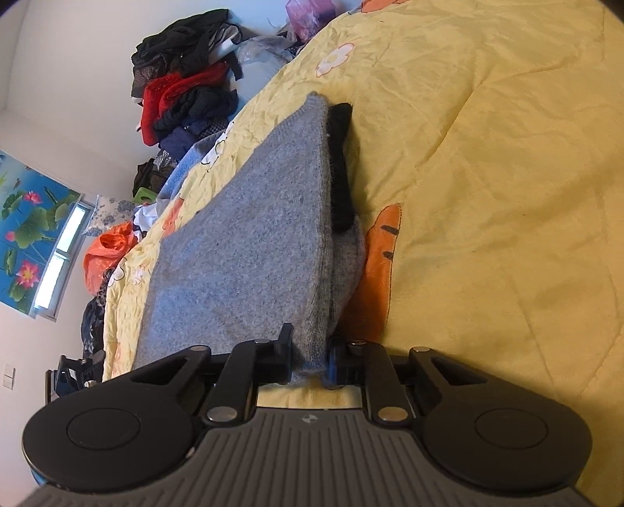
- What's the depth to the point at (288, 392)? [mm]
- 152 millimeters
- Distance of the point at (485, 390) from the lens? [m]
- 0.060 meters
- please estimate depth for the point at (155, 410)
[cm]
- 5.3 centimeters
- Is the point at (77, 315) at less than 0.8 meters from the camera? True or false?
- False
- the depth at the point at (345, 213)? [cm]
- 15.4 centimeters
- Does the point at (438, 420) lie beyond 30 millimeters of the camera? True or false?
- True
